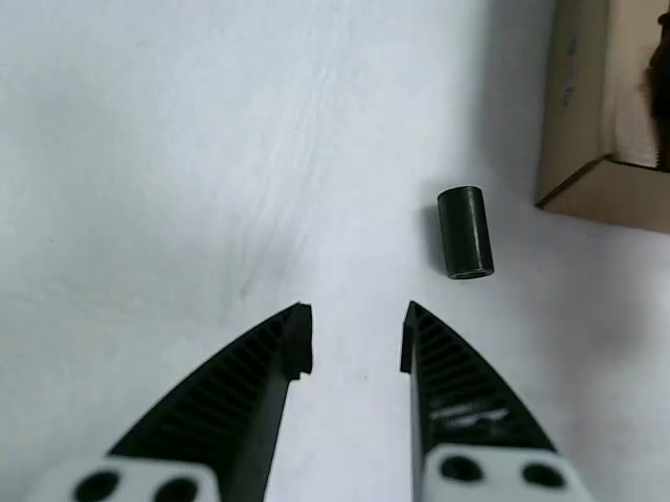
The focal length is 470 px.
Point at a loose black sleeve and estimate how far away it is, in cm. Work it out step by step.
Pixel: (464, 233)
Opposite edges: (439, 236), (488, 229)
Span in the image = √((488 - 439)² + (236 - 229)²) = 49 px
Actual span ≈ 1.9 cm
Depth = focal length · actual span / span in the image = 470 · 1.9 / 49 = 18.2 cm
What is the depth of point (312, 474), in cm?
17.5
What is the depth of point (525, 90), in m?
0.225
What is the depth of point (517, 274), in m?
0.199
